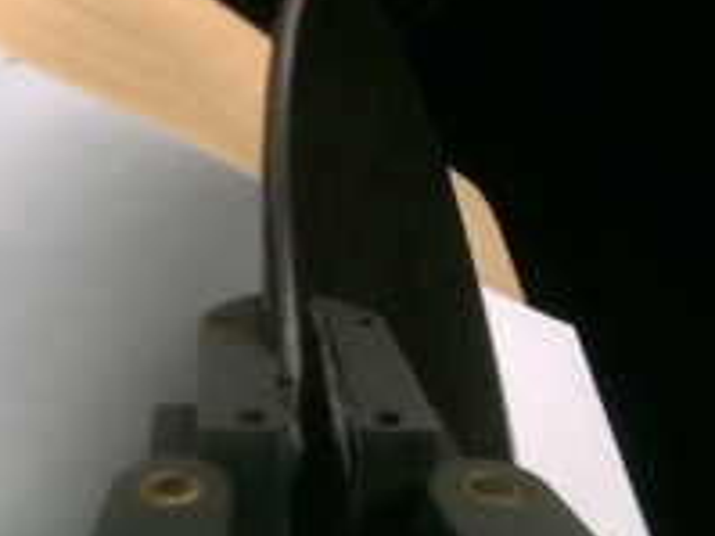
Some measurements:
Need depth of the spot at pixel (203, 501) from the camera. Answer in centimeters.
6.9 cm
Need depth of the spot at pixel (44, 440) from the camera. Answer in centimeters.
12.7 cm
Need depth of the spot at pixel (109, 339) from the camera. Answer in centimeters.
15.1 cm
Need depth of the spot at pixel (271, 368) from the camera. Answer in centimeters.
9.5 cm
Need depth of the spot at pixel (44, 156) from the camera. Answer in centimeters.
15.6 cm
Need depth of the spot at pixel (84, 339) from the camera. Answer in centimeters.
14.5 cm
How long would a straight line from the spot at pixel (44, 440) to the spot at pixel (235, 70) be (centimeters)?
20.6 cm
